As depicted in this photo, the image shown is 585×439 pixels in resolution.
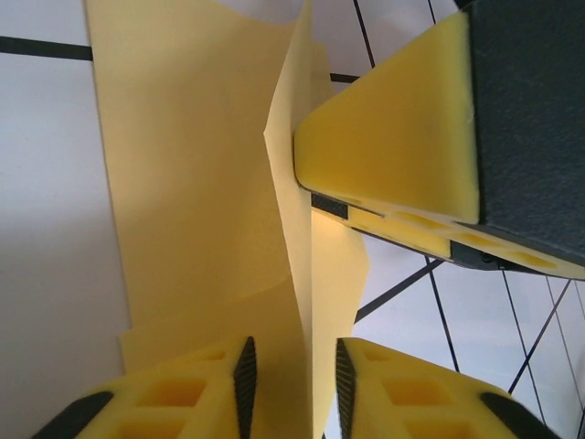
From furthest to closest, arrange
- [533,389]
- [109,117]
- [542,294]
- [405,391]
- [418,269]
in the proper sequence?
[542,294], [533,389], [418,269], [109,117], [405,391]

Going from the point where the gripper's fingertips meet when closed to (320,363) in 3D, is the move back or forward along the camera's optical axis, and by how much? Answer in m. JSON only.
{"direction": "forward", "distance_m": 0.032}

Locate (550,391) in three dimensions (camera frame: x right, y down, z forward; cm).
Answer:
(20.3, 13.3, 27.9)

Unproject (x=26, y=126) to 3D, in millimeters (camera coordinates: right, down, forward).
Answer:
(-60, -21, 81)

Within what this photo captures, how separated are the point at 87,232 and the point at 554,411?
34.7 cm

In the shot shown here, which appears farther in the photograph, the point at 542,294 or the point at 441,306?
the point at 542,294

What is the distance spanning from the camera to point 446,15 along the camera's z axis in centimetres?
27.4

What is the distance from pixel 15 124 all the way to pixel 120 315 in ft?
0.16

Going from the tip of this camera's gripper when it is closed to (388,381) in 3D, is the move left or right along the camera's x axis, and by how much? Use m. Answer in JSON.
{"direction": "right", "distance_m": 0.018}

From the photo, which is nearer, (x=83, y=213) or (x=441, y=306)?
(x=83, y=213)

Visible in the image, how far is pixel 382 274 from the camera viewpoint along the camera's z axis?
0.16 metres

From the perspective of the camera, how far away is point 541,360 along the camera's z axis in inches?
11.00

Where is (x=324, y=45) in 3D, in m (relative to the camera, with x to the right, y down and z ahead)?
(0.015, -0.079, 0.162)

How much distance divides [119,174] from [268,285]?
0.180 feet

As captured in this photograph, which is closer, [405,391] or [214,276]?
[405,391]

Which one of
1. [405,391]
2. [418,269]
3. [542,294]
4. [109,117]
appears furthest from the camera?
[542,294]

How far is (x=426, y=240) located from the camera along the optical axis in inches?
4.82

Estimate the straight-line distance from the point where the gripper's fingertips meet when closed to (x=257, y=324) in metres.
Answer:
0.02

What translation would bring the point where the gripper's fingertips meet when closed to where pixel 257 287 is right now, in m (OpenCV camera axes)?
(-0.012, -0.013, 0.021)

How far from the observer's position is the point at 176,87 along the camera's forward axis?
0.11 m

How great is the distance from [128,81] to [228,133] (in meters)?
0.03

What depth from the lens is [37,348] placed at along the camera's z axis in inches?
2.96

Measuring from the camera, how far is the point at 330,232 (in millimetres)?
139

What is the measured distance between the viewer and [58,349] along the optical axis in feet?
0.26

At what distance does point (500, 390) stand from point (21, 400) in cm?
9.3

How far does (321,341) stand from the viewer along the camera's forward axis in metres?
0.13

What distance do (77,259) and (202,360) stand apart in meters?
0.04
